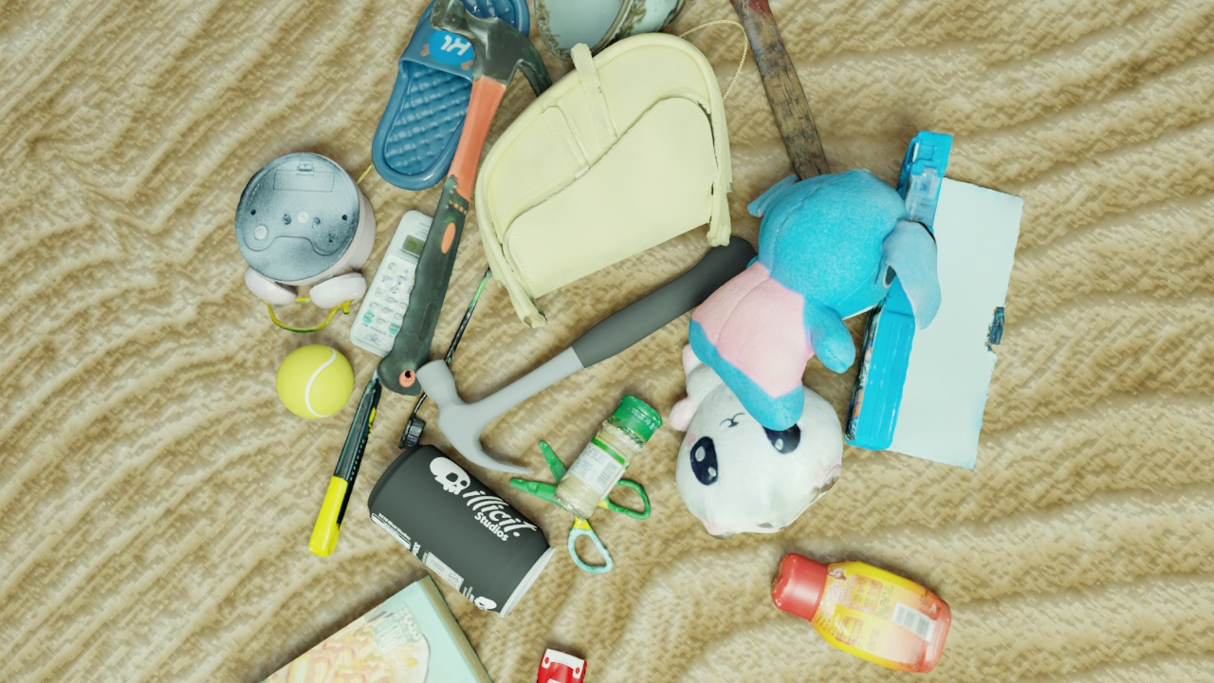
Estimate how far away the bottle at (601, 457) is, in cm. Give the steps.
Edge pixels: (648, 404), (567, 511)
Real size across the line of sight ≈ 11.2 cm
Apparent size = sqrt((648 - 567)^2 + (511 - 404)^2) = 134 px
Focal length ≈ 870 px
Depth = focal length * real size / apparent size = 870 * 11.2 / 134 = 72.7 cm
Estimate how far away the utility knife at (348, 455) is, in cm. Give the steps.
Edge pixels: (377, 370), (316, 555)
Real size across the line of sight ≈ 17.2 cm
Apparent size = sqrt((377 - 316)^2 + (555 - 370)^2) = 195 px
Depth = focal length * real size / apparent size = 870 * 17.2 / 195 = 76.7 cm
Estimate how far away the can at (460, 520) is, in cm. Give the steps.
Edge pixels: (385, 469), (531, 585)
Real size across the line of sight ≈ 15.5 cm
Apparent size = sqrt((531 - 385)^2 + (585 - 469)^2) = 186 px
Depth = focal length * real size / apparent size = 870 * 15.5 / 186 = 72.5 cm
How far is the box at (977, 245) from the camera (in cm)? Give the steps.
Edge pixels: (950, 135), (884, 450)
Real size across the line of sight ≈ 25.6 cm
Apparent size = sqrt((950 - 884)^2 + (450 - 135)^2) = 322 px
Depth = focal length * real size / apparent size = 870 * 25.6 / 322 = 69.2 cm
